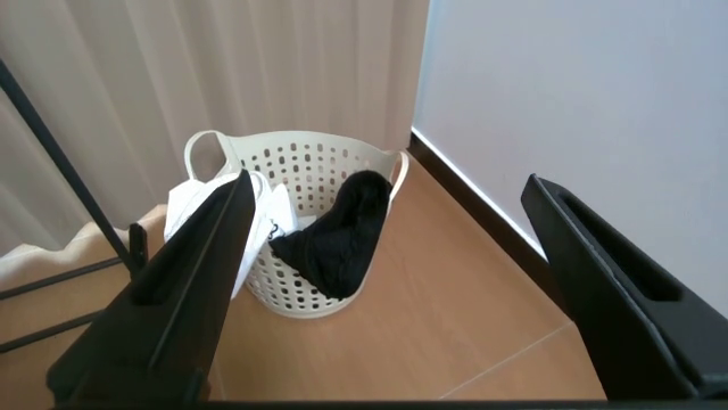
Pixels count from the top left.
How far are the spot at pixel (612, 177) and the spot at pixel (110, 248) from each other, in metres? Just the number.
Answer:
1.281
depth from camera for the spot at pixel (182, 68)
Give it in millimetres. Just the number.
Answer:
907
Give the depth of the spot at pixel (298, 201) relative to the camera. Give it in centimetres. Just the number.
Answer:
106.2
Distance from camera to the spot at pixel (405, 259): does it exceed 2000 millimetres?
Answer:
no
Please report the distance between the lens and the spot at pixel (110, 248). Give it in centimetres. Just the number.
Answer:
105.6
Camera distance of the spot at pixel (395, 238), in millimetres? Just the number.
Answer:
1113
